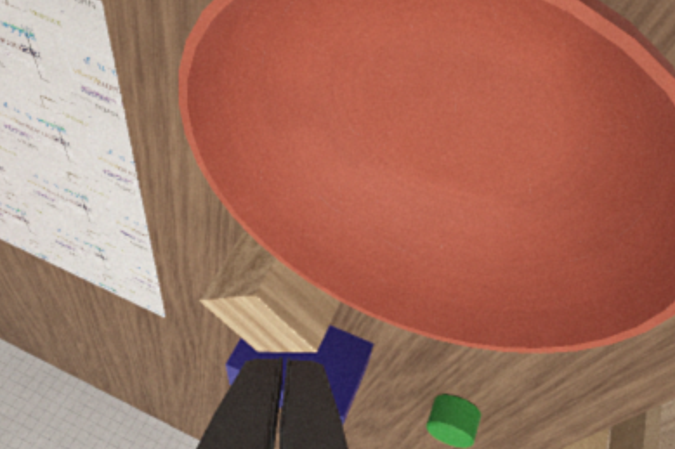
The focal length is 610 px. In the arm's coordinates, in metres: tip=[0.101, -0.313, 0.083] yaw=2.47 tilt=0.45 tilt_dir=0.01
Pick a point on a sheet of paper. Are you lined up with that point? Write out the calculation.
Sheet of paper: at (21, 113)
Going straight down, the gripper lands at: (424, 90)
Offset right in the image ≈ -0.211 m
Offset up in the image ≈ -0.101 m
Image right, in the arm's axes = (cos(yaw), sin(yaw)) = (cos(2.47), sin(2.47)) = (-0.783, 0.622)
Image up, in the arm's axes = (-sin(yaw), cos(yaw)) = (-0.622, -0.783)
Move = offset right · image right + offset up · image up = -0.211 · (-0.783, 0.622) + (-0.101) · (-0.622, -0.783) = (0.228, -0.052) m
Goal = tip + move = (0.101, -0.313) + (0.228, -0.052) = (0.329, -0.365) m
Distance to move = √(0.228² + (-0.052)²) = 0.234 m
Lined up (within 0.02 m)? 0.234 ≥ 0.02, so no
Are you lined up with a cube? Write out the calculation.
Cube: at (268, 300)
Going straight down, the gripper lands at: (424, 90)
Offset right in the image ≈ -0.044 m
Offset up in the image ≈ -0.112 m
Image right, in the arm's axes = (cos(yaw), sin(yaw)) = (cos(2.47), sin(2.47)) = (-0.783, 0.622)
Image up, in the arm's axes = (-sin(yaw), cos(yaw)) = (-0.622, -0.783)
Move = offset right · image right + offset up · image up = -0.044 · (-0.783, 0.622) + (-0.112) · (-0.622, -0.783) = (0.104, 0.060) m
Goal = tip + move = (0.101, -0.313) + (0.104, 0.060) = (0.205, -0.253) m
Distance to move = √(0.104² + 0.060²) = 0.120 m
Lined up (within 0.02 m)? 0.120 ≥ 0.02, so no
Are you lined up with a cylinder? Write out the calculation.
Cylinder: at (453, 420)
Going straight down, the gripper lands at: (424, 90)
Offset right in the image ≈ 0.057 m
Offset up in the image ≈ -0.227 m
Image right, in the arm's axes = (cos(yaw), sin(yaw)) = (cos(2.47), sin(2.47)) = (-0.783, 0.622)
Image up, in the arm's axes = (-sin(yaw), cos(yaw)) = (-0.622, -0.783)
Move = offset right · image right + offset up · image up = 0.057 · (-0.783, 0.622) + (-0.227) · (-0.622, -0.783) = (0.097, 0.213) m
Goal = tip + move = (0.101, -0.313) + (0.097, 0.213) = (0.198, -0.100) m
Distance to move = √(0.097² + 0.213²) = 0.234 m
Lined up (within 0.02 m)? 0.234 ≥ 0.02, so no
